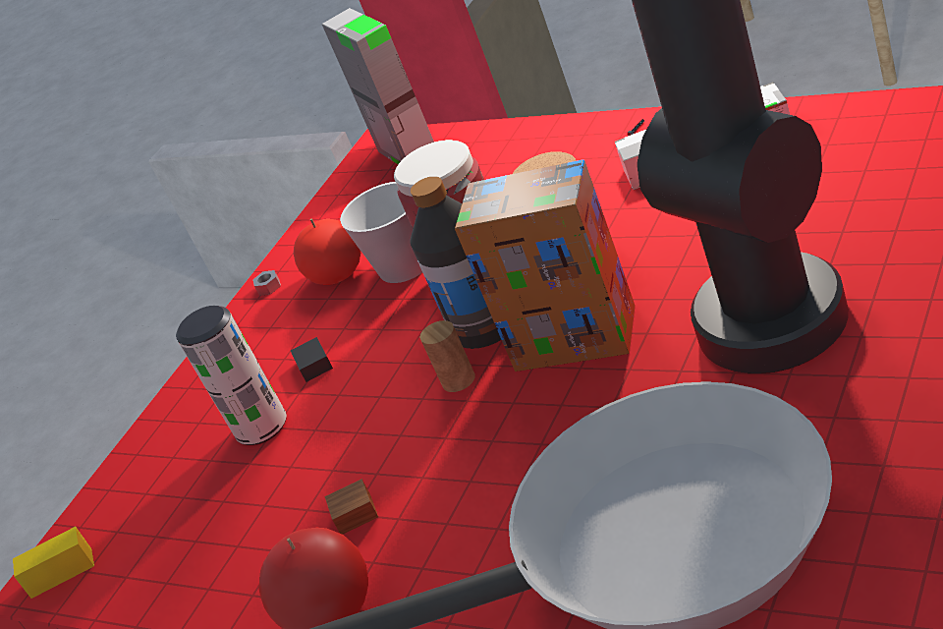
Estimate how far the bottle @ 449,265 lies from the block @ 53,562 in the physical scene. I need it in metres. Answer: My estimate is 0.44 m.
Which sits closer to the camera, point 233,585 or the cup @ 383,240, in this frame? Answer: Pretty sure it's point 233,585.
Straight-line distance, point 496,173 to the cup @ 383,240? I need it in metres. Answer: They're about 0.21 m apart.
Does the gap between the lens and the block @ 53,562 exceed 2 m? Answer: No
